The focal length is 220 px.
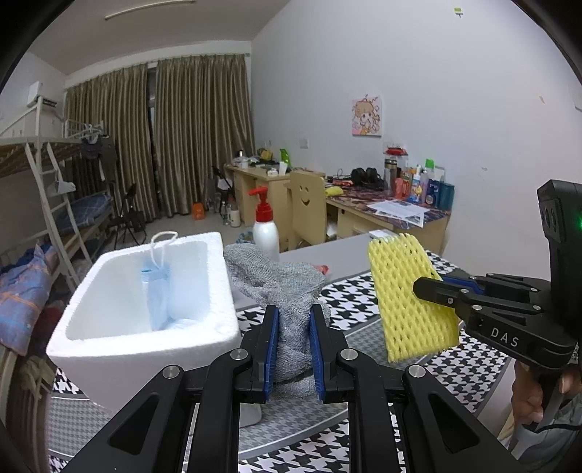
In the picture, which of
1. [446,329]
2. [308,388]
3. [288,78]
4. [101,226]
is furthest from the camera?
[101,226]

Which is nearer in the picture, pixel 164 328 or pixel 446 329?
pixel 446 329

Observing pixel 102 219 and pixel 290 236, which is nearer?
pixel 290 236

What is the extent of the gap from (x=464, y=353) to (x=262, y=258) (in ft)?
1.15

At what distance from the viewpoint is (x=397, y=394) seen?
61mm

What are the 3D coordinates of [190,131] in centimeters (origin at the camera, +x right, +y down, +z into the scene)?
(-160.5, -191.6, 288.2)

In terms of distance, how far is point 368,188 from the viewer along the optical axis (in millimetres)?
1295

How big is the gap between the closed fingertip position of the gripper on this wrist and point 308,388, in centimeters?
4.6

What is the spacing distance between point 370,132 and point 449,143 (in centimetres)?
61.6

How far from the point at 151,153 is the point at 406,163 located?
3483 mm

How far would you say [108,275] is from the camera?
19.9 centimetres

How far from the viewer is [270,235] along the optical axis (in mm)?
331

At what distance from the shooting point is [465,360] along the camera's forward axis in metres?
0.24

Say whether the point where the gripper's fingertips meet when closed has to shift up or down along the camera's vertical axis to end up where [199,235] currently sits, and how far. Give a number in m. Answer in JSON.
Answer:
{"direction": "up", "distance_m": 0.056}

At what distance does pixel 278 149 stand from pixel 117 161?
8.242 ft

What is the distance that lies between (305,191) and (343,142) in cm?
77.2

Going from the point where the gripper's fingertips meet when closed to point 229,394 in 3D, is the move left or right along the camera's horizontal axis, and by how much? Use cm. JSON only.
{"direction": "left", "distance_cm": 1.9}

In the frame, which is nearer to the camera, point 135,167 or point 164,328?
point 164,328

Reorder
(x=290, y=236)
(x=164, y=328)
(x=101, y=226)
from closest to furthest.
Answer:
1. (x=164, y=328)
2. (x=290, y=236)
3. (x=101, y=226)

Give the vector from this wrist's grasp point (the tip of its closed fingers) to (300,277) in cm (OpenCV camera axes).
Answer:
(0.5, -1.9, 2.1)

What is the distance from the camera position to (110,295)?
0.20 metres

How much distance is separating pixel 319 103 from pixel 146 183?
2.79m

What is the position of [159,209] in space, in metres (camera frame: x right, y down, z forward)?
(-2.231, -0.743, 3.224)

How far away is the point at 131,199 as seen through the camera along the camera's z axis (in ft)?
7.57

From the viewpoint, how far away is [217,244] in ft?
0.77

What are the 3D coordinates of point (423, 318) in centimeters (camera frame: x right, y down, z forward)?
(10.5, 5.2, 15.3)

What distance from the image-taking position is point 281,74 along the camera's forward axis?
211.5cm
